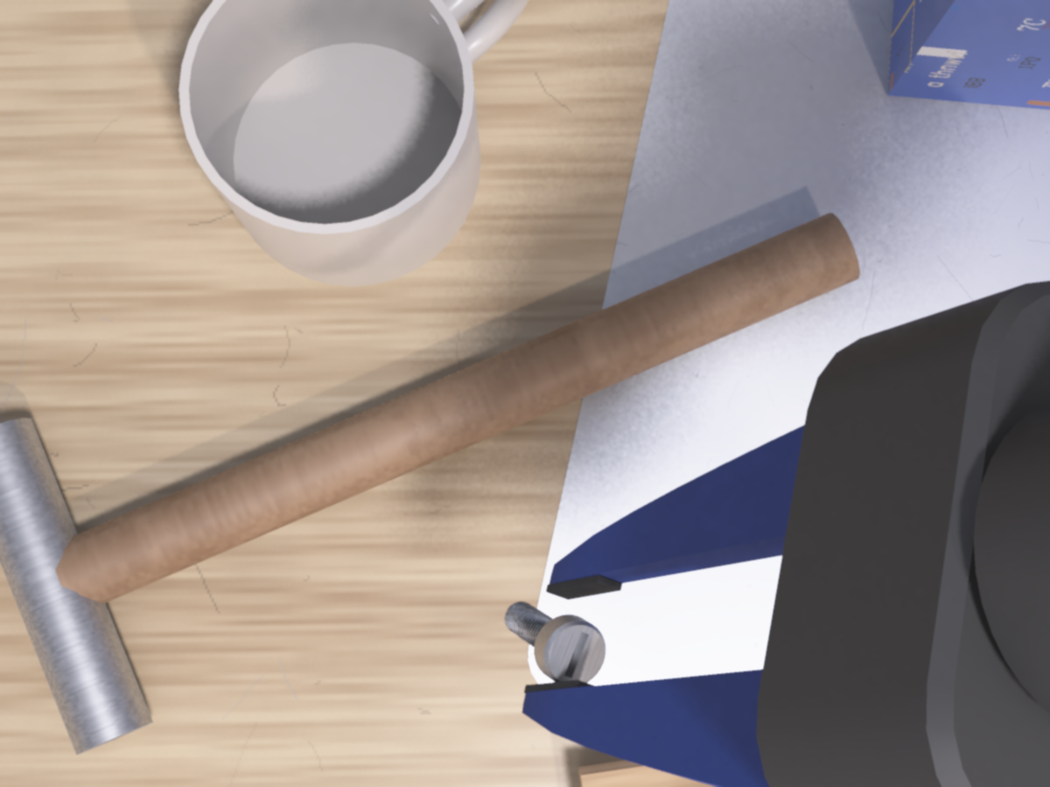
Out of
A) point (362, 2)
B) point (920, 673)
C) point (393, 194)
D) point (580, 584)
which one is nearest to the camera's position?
point (920, 673)

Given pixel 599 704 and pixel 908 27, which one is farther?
pixel 908 27

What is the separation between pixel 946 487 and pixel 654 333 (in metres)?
0.329

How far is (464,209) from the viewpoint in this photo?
0.605 meters

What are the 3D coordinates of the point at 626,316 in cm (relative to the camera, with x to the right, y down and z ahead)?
(3.4, -2.6, 59.2)

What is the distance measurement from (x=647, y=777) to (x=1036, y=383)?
1.069 ft

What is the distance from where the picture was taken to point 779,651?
284 mm

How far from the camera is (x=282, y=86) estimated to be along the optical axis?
0.622m

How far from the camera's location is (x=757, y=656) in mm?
602

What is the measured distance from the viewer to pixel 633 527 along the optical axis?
38.1cm

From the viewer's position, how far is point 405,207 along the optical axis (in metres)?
0.532

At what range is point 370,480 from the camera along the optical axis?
1.934 feet

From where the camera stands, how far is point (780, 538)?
1.092ft

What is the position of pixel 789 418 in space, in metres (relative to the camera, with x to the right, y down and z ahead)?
(0.091, 0.009, 0.612)

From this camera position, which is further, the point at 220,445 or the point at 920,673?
the point at 220,445

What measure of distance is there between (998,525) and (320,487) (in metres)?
0.361

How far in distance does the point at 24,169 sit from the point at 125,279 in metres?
0.054

